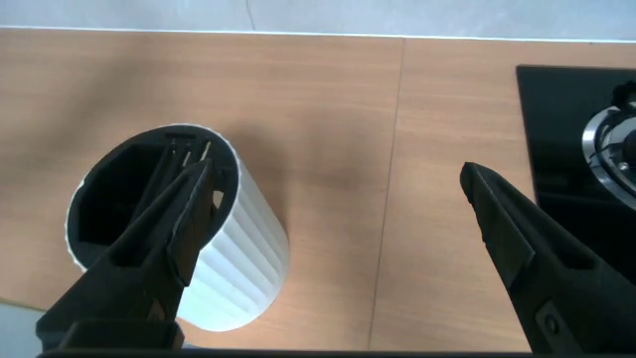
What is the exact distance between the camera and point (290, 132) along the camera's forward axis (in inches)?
22.75

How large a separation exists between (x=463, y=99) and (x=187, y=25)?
596mm

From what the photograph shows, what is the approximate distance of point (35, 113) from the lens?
2.270 ft

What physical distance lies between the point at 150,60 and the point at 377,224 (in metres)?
0.637

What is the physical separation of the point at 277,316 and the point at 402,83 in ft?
1.450

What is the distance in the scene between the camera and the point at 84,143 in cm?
62.3

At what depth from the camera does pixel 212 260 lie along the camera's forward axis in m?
0.275

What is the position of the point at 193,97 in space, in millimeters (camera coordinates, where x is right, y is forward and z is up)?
(-253, 662, 164)

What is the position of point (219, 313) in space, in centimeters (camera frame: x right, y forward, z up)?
(-10.8, 35.7, -14.9)

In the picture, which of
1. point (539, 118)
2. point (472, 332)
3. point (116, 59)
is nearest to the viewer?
point (472, 332)

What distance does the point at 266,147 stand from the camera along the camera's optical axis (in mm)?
565

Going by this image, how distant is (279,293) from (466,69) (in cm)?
49.6

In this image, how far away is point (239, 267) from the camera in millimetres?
315

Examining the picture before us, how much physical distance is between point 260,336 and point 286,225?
15.2 centimetres

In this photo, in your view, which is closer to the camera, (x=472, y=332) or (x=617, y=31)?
(x=472, y=332)

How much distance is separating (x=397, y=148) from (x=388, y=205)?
10.8 cm

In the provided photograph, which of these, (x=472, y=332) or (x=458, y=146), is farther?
(x=458, y=146)

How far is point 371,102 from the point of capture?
594mm

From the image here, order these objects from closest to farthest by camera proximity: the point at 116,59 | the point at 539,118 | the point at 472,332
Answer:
the point at 472,332 → the point at 539,118 → the point at 116,59

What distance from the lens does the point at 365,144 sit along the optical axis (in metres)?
0.548

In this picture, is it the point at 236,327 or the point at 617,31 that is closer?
the point at 236,327

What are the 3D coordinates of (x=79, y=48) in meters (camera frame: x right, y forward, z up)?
(-0.582, 0.787, 0.318)

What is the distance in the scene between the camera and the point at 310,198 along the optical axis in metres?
0.502
